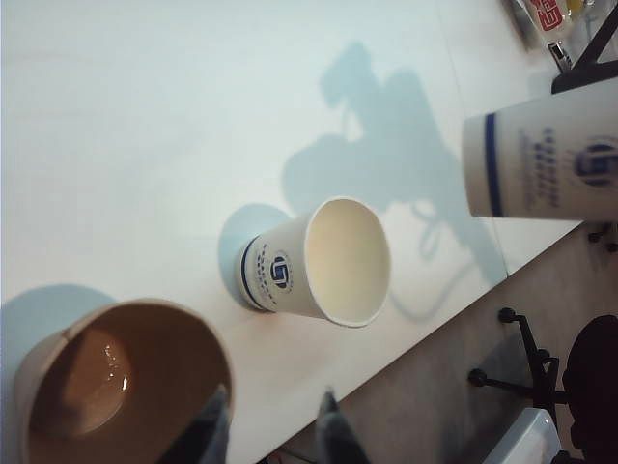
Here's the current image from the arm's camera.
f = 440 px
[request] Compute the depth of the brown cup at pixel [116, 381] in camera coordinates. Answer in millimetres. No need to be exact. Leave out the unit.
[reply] 235
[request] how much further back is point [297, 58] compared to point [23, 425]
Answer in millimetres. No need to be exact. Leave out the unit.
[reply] 229
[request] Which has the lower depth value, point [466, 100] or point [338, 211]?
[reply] point [338, 211]
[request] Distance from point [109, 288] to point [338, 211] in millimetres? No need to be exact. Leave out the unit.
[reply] 134
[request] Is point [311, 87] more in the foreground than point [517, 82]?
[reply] Yes.
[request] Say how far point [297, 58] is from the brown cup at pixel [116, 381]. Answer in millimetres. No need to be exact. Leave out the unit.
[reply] 272
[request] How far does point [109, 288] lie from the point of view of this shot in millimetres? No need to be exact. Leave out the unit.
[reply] 241
